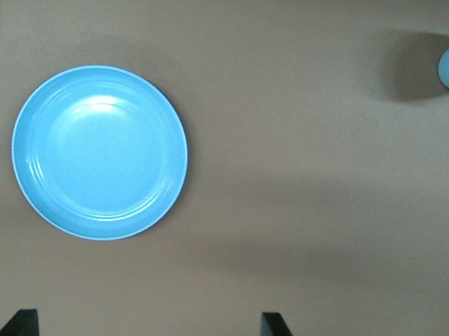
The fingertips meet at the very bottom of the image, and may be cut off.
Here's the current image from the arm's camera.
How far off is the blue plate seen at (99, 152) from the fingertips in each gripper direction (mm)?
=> left by 79 / up by 63 / forward by 291
